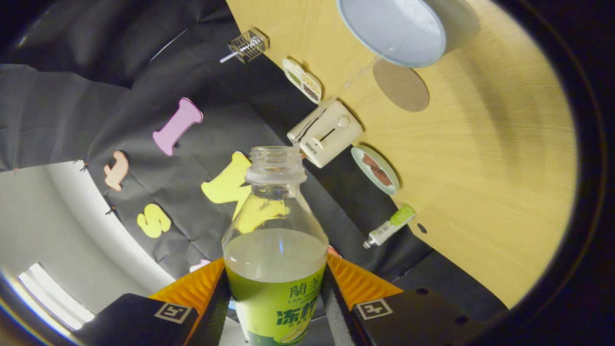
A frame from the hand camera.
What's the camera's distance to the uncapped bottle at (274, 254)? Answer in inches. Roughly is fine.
4 in
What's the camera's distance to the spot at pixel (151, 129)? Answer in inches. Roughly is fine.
29 in
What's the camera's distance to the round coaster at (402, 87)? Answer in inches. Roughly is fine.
11 in
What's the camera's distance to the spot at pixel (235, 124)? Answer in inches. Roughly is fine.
28 in
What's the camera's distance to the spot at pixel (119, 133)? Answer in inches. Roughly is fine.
28 in
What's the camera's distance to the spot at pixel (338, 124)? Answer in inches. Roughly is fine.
18 in
